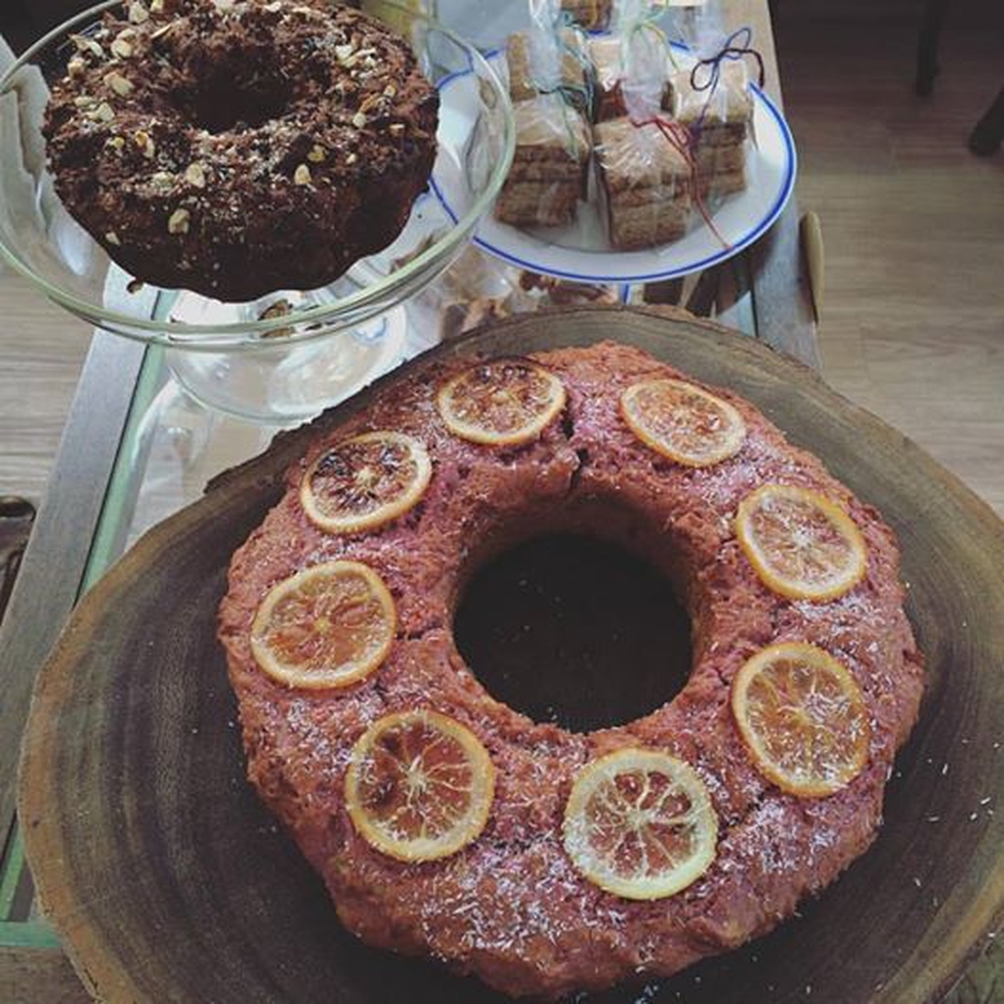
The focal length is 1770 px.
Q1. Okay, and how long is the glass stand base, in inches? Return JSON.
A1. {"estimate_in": 5.6}

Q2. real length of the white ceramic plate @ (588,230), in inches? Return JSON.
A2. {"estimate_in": 8.8}

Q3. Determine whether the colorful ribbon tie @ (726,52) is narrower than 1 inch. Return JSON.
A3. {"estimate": false}

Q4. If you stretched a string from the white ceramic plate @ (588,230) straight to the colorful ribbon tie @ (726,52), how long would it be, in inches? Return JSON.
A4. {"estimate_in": 6.0}

